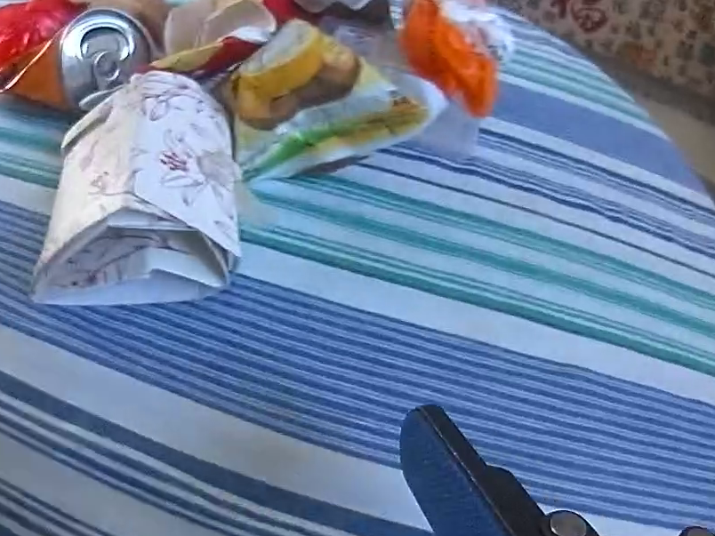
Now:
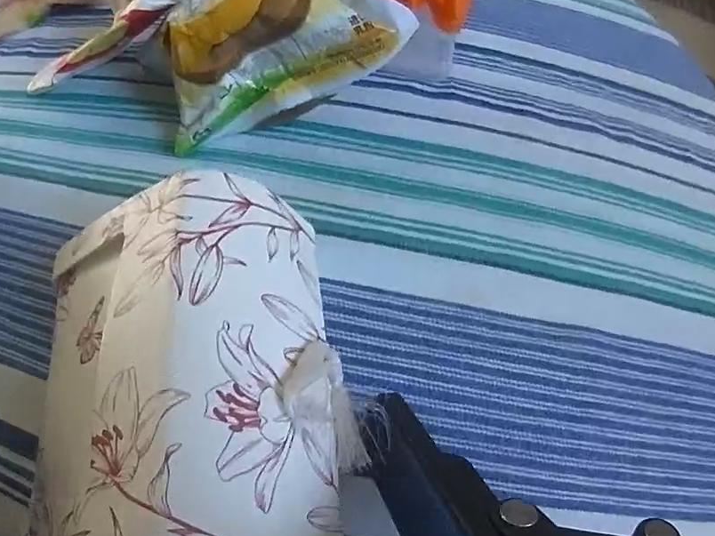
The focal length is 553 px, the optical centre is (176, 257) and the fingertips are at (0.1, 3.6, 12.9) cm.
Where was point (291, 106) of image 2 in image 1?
[331, 160]
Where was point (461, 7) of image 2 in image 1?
[490, 97]
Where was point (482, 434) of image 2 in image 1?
[493, 443]
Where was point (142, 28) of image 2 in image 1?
[214, 75]
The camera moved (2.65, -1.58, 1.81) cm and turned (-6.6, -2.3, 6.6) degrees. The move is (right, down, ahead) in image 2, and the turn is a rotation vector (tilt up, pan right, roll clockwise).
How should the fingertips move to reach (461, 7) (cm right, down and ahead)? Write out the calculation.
In image 1: (490, 97)
Lens distortion: too large to triangulate
Depth by eye ≈ 15.0 cm
Right of the camera ≈ 9.4 cm
Down from the camera ≈ -8.2 cm
From the fingertips = (right, down, depth) - fingertips = (9.4, -8.2, 15.0) - (0.1, 3.6, 12.9) = (9.3, -11.8, 2.1) cm
Would the fingertips close on that exact spot? no
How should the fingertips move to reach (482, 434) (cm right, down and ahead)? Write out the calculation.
In image 1: (493, 443)
Lens distortion: significant, but it mostly cancels in the depth
With the camera's turn undone = (493, 443) rotated by (6.6, 2.3, -6.6) degrees = (530, 340)
Disparity in y = 340 - 434 = -94 px
Pixels from centre = 340 - 257 = 83 px
Depth = (focal length * move down - pixels from centre * move ahead) / disparity = (553 * (-1.58) - 83 * 1.81) / (-94) = (-873.74 - 150.23) / (-94) = -1023.97 / (-94) = 10.9 cm
Right of the camera ≈ 7.1 cm
Down from the camera ≈ 4.1 cm
From the fingertips = (right, down, depth) - fingertips = (7.1, 4.1, 10.9) - (0.1, 3.6, 12.9) = (7.0, 0.5, -2.0) cm
Would the fingertips close on that exact spot? no
